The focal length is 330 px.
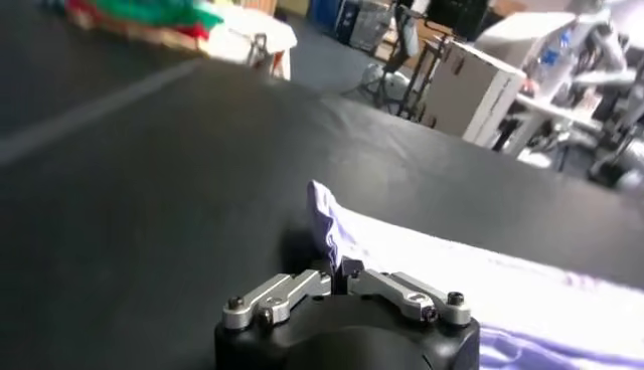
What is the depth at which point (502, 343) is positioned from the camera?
24.7 centimetres

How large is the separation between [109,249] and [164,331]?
0.07 metres

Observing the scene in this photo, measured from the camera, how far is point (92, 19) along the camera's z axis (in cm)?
54.1

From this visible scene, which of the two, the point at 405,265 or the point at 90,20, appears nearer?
the point at 405,265

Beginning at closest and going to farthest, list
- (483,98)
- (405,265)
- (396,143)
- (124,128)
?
(405,265), (124,128), (396,143), (483,98)

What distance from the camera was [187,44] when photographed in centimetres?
57.1

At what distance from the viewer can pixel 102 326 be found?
0.555ft

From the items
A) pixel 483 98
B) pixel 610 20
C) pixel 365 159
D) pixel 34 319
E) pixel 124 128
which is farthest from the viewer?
pixel 610 20

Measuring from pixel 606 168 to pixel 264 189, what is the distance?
2311mm

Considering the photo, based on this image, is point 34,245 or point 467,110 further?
point 467,110

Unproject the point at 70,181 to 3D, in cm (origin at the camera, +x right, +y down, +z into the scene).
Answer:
(-19.0, -0.4, 24.7)

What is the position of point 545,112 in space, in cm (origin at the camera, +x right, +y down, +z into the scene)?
(88.9, -29.5, 130.5)

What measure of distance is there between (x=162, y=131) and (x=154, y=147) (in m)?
0.03

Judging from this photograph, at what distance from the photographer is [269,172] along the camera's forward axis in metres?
0.34

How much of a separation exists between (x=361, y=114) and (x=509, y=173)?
0.26m

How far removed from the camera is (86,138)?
0.29 m

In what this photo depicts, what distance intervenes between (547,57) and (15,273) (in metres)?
1.69

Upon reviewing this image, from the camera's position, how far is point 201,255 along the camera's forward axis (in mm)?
226

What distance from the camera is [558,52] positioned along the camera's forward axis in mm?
1282

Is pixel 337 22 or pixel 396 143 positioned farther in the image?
pixel 337 22

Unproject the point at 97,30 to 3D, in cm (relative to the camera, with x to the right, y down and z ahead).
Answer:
(-35.8, -24.7, 52.0)

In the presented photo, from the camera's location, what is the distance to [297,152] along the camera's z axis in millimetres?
387

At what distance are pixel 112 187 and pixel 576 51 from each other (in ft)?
10.18
